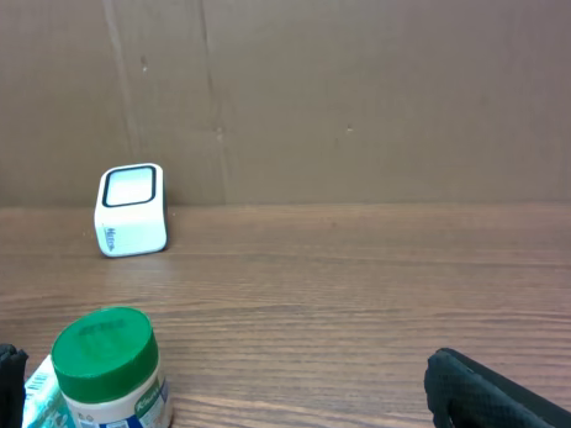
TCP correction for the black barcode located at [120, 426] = left 74 millimeters, down 153 millimeters
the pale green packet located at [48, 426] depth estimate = 261 millimeters
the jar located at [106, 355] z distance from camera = 250 millimeters
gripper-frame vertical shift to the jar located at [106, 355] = down 109 millimeters
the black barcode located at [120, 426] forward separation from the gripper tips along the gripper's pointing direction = 103 millimeters
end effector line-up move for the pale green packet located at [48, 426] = left 124 millimeters, down 161 millimeters
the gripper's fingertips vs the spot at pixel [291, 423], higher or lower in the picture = higher
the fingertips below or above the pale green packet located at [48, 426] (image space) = above
